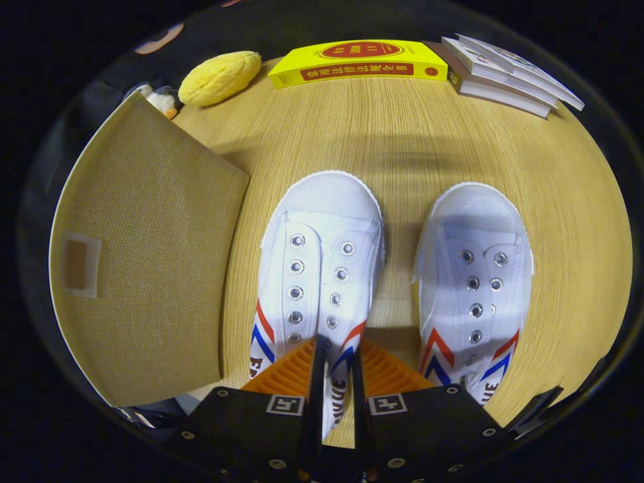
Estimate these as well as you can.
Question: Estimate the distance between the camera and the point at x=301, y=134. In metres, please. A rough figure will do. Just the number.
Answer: 0.23

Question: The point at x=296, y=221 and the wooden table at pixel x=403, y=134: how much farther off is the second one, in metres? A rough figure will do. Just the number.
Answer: 0.05

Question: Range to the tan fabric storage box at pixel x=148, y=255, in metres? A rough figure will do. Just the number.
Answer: 0.12

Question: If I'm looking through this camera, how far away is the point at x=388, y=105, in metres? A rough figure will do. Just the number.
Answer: 0.21

